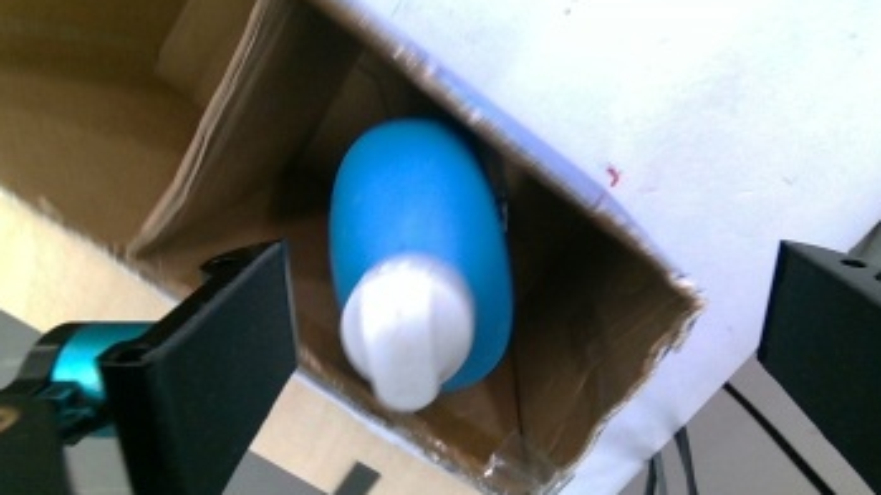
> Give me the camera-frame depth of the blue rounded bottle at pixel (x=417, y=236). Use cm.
Roughly 14.9 centimetres.
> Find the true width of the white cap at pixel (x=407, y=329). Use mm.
Something like 35 millimetres.
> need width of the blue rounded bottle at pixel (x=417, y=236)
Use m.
Just about 0.051 metres.
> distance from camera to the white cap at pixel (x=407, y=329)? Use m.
Approximately 0.131 metres.
